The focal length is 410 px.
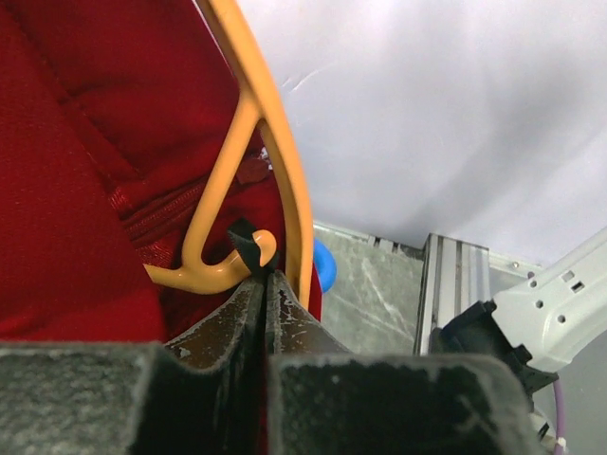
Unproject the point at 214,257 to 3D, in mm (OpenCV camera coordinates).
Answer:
(-31, 10, 141)

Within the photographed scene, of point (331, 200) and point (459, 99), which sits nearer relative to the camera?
point (459, 99)

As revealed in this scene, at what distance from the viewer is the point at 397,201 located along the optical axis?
2.125ft

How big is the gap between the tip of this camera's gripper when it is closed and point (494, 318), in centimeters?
27.2

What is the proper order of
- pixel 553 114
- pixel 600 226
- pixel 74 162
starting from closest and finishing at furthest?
pixel 74 162
pixel 553 114
pixel 600 226

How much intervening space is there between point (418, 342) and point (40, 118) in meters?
0.49

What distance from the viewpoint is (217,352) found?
2.99 inches

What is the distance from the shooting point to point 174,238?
5.71 inches

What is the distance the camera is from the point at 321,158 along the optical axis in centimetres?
63.8

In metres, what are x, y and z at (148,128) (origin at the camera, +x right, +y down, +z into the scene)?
(-0.052, -0.033, 0.134)

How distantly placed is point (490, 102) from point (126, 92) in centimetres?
50.3

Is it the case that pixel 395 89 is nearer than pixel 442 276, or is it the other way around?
pixel 395 89

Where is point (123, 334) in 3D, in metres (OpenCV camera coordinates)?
(-0.063, 0.037, 0.140)

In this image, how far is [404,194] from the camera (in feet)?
2.09

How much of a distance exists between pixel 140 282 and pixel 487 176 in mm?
551

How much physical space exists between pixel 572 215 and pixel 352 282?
0.32 meters

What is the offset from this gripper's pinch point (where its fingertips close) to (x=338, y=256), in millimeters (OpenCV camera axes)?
(63, 24, 455)

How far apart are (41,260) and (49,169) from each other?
0.094ft

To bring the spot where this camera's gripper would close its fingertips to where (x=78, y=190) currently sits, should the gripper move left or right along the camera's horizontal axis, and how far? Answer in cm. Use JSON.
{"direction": "left", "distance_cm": 5.8}

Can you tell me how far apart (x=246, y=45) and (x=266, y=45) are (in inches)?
19.76

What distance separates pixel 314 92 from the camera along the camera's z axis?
0.57m

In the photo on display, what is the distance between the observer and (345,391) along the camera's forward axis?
0.03 m

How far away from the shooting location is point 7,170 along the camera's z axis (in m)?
0.11

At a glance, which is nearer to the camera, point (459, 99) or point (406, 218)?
point (459, 99)

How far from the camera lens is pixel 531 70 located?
488mm

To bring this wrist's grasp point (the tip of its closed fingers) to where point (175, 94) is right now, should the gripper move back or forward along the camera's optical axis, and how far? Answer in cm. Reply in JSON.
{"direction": "back", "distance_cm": 1.9}

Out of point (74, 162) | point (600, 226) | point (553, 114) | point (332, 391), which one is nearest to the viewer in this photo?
point (332, 391)
